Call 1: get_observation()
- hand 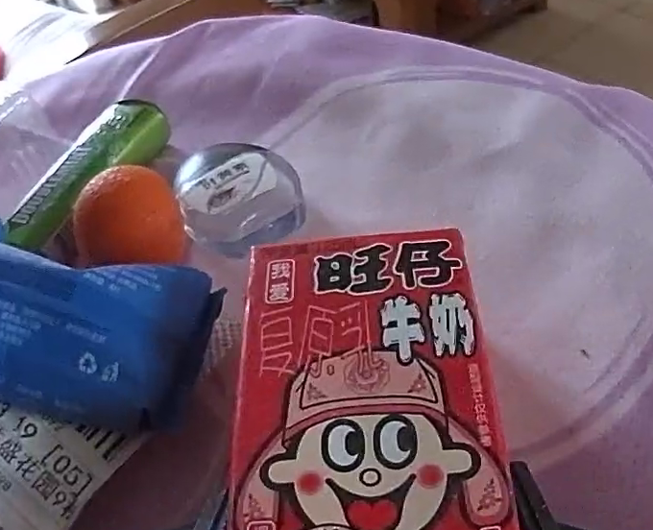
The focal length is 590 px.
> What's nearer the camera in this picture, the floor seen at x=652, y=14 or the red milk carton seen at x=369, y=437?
the red milk carton
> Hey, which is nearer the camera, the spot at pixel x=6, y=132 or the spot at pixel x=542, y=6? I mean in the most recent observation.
the spot at pixel x=6, y=132
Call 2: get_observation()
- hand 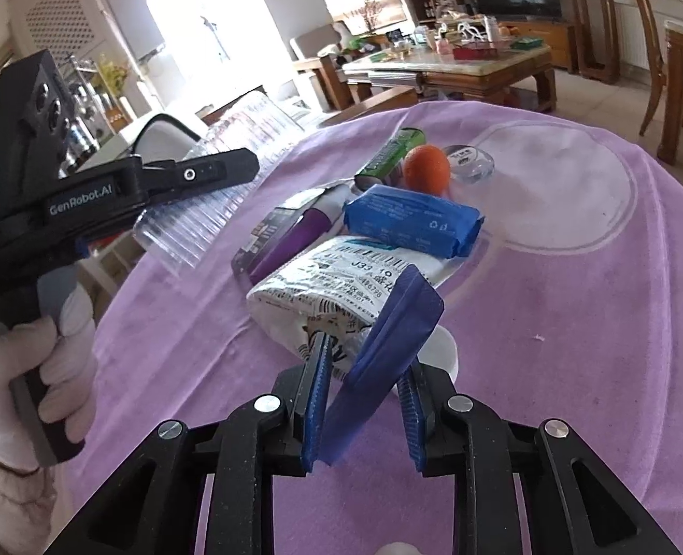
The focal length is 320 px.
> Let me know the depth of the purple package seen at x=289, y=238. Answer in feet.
Looks like 0.7 ft.
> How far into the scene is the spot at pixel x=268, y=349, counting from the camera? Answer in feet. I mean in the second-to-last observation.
Approximately 0.4 ft.
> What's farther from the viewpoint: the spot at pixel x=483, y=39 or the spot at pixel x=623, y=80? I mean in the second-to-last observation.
The spot at pixel x=483, y=39 is farther.
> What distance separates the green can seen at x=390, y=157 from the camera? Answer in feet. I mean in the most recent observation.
It's about 0.9 ft away.
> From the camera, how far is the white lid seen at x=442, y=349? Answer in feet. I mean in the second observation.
It's 0.5 ft away.
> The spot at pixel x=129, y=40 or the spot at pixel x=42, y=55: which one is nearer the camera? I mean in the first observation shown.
I'd say the spot at pixel x=129, y=40.
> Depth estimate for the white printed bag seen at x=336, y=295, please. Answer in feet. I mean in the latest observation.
The depth is 0.4 ft.
